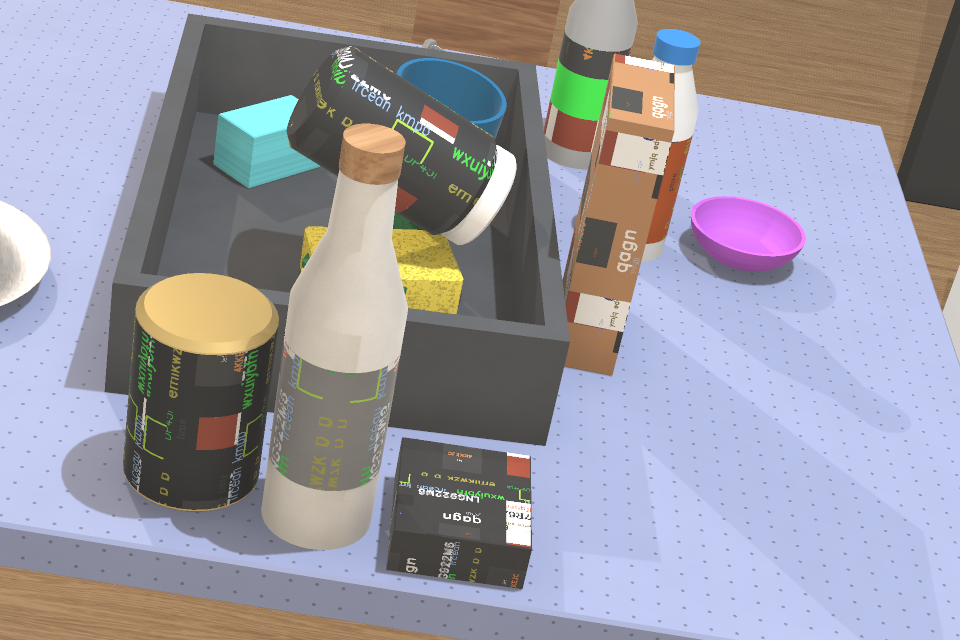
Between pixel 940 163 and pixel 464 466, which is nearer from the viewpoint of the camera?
pixel 464 466

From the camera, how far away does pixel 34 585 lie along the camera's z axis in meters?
1.966

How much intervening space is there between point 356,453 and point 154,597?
1.123 metres

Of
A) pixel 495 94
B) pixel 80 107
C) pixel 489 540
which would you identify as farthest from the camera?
pixel 80 107

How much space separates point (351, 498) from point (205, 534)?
8.0cm

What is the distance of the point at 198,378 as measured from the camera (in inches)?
35.88

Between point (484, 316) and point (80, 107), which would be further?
point (80, 107)

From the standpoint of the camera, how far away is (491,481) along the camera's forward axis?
3.223 feet

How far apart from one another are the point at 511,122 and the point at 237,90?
0.206m

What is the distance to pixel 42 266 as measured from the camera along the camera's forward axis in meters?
1.111

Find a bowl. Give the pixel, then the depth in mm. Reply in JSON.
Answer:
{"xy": [746, 233], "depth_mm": 1327}

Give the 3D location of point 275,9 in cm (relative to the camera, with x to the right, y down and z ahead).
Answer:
(-38.5, -58.4, 338.2)

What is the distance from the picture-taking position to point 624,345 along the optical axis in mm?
1179

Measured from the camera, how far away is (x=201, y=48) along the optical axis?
1.308 m

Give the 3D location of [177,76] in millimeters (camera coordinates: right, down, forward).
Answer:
(-207, -167, 1230)

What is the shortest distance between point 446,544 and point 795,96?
264.7cm

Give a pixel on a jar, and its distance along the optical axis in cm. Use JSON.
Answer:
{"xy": [438, 144], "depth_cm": 110.2}

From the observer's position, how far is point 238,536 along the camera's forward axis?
3.126ft

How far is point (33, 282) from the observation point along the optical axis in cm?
109.4
